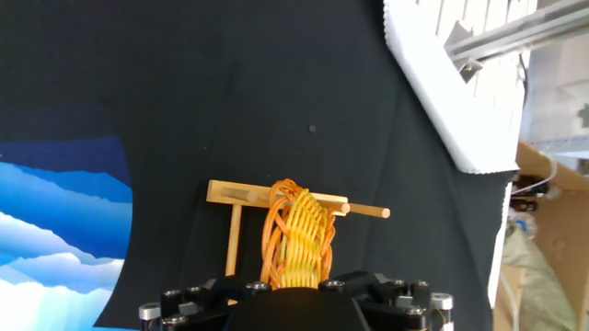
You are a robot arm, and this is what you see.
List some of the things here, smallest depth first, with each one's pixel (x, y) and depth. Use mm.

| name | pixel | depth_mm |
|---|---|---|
| orange woven rope bundle | [298, 233] | 263 |
| wooden rack | [238, 195] | 395 |
| metal rail | [564, 19] | 416 |
| white foam sheet | [476, 137] | 509 |

